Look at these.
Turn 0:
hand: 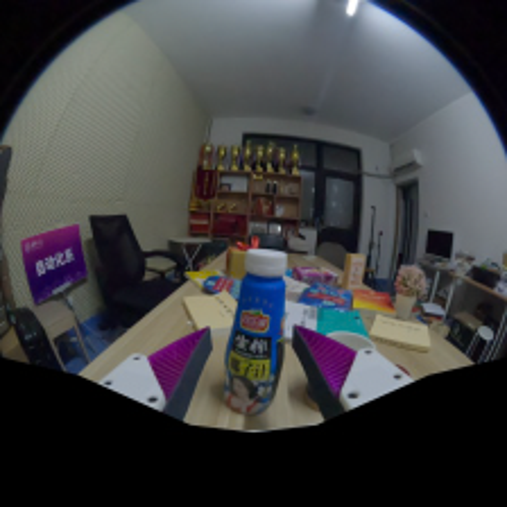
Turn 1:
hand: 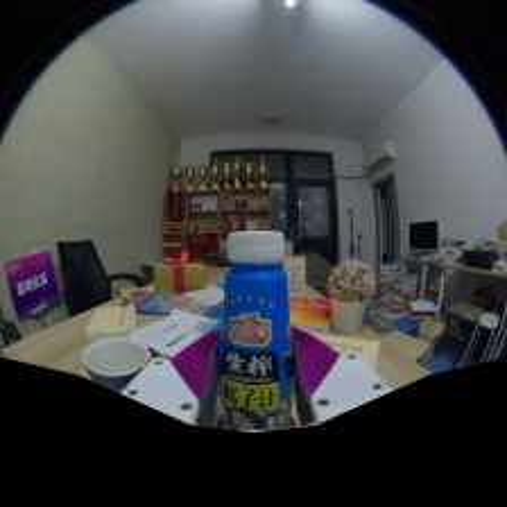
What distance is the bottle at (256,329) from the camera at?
around 0.10 m

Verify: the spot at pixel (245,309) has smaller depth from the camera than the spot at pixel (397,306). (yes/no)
yes

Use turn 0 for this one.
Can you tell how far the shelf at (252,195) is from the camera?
around 3.12 m

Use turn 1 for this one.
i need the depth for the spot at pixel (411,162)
around 1.88 m

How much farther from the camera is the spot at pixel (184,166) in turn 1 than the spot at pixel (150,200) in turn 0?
1.27 m

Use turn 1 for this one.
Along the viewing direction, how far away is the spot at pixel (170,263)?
around 0.76 m

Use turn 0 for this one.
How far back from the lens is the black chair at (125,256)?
around 1.26 m

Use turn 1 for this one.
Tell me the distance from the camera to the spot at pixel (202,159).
around 3.27 m

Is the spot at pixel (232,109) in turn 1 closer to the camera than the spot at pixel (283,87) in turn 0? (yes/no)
no

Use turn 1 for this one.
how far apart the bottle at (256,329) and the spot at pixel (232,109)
around 3.33 m

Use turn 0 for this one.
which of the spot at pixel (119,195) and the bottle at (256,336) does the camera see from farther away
the spot at pixel (119,195)

